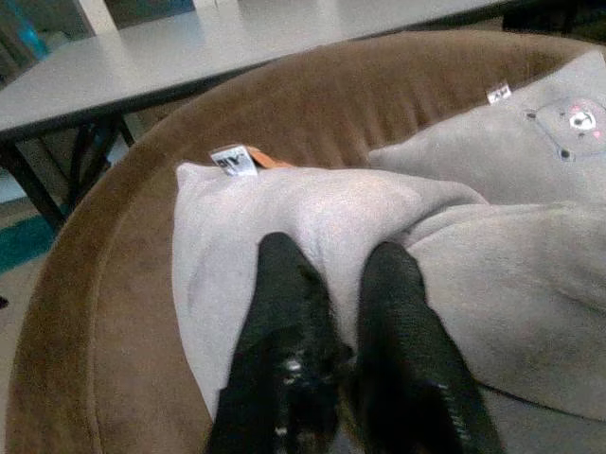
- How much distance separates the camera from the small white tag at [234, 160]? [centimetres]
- 19.4 centimeters
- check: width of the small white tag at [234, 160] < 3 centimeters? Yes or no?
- Yes
